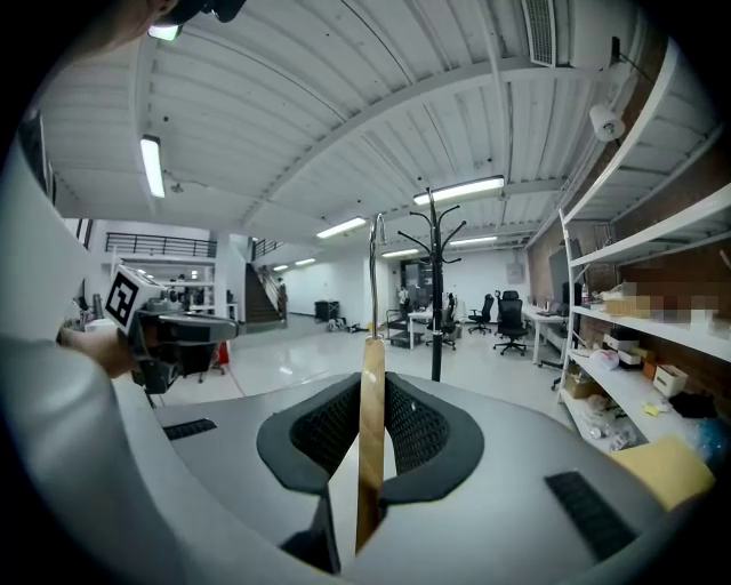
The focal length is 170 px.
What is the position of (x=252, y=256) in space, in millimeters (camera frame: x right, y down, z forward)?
(-5160, -1451, 6460)

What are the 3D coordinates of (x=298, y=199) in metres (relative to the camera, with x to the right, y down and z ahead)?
(-1.317, -1.611, 2.706)

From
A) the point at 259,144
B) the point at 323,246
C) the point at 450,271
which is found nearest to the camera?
the point at 259,144

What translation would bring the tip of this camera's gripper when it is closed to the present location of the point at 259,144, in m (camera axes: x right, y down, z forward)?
(-1.287, -1.720, 1.294)

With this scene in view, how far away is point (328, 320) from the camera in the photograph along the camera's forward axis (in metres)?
5.548

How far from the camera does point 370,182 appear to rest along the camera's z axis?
7.823 feet

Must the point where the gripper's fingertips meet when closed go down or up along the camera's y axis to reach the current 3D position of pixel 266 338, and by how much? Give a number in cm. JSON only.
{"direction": "down", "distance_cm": 124.1}

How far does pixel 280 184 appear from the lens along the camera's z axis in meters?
2.010

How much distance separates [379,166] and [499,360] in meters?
3.560

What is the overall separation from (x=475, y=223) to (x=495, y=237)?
60.6 cm

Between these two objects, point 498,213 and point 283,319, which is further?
point 283,319

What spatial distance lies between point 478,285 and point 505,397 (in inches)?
179.04

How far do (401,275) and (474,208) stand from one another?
123.35 inches

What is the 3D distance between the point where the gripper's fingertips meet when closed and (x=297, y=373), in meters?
2.849

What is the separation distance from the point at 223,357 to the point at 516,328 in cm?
551.2

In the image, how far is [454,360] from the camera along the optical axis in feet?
8.996

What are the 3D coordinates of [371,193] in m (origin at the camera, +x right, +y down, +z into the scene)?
(-0.022, -1.650, 2.715)

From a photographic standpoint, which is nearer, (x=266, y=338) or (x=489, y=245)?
(x=266, y=338)

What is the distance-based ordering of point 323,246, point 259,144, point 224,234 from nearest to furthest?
point 259,144 → point 224,234 → point 323,246

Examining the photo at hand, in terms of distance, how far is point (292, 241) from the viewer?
4250mm

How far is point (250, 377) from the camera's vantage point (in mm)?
2079

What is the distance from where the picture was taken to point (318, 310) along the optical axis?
5.853 metres

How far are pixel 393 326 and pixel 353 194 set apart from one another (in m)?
2.723

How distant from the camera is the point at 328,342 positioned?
4110mm

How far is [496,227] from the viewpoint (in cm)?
370.4

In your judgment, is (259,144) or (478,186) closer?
(259,144)

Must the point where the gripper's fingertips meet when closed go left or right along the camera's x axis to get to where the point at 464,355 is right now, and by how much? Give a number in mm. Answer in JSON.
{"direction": "right", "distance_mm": 1714}
